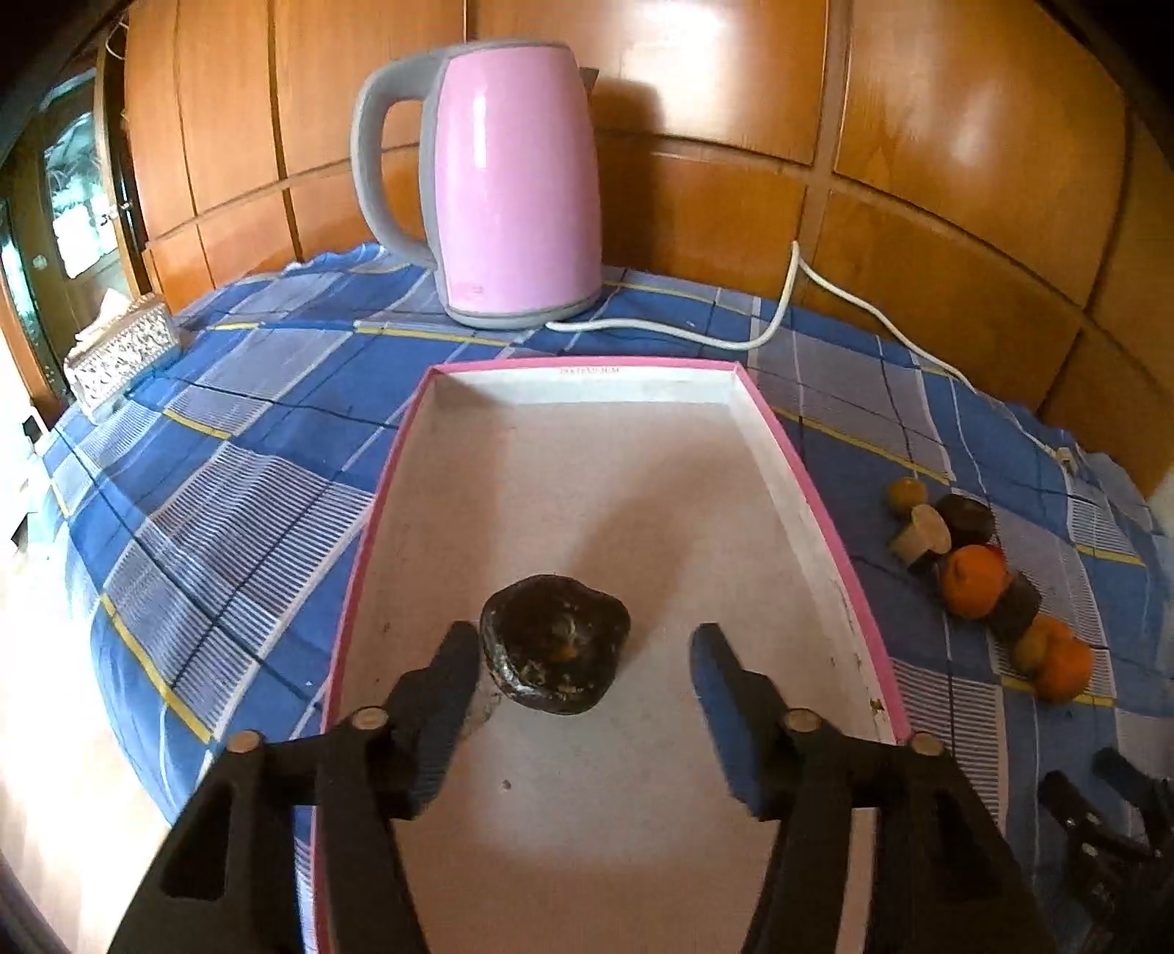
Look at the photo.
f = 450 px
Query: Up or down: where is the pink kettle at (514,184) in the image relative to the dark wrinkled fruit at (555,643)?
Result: Up
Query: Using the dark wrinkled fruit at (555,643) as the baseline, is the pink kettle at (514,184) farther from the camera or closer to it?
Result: Farther
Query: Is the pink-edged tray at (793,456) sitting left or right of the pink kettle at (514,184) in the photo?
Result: Right
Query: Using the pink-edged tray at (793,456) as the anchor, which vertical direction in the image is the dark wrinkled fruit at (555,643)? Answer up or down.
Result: Down
